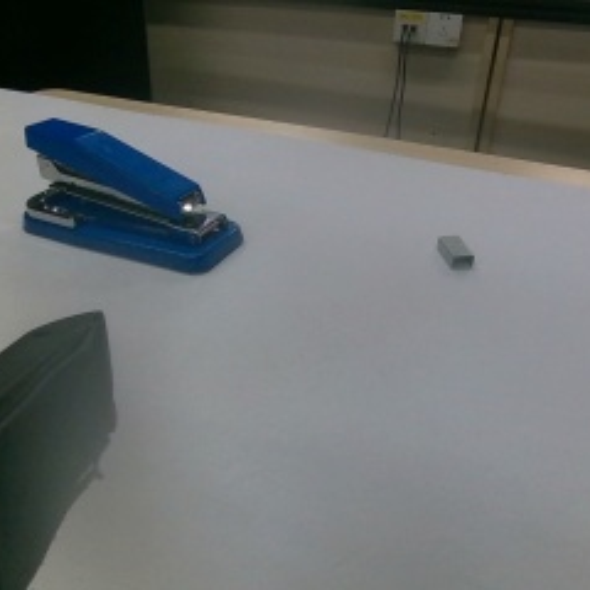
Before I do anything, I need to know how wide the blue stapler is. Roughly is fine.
60 mm
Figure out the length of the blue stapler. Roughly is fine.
126 mm
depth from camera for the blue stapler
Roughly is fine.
305 mm
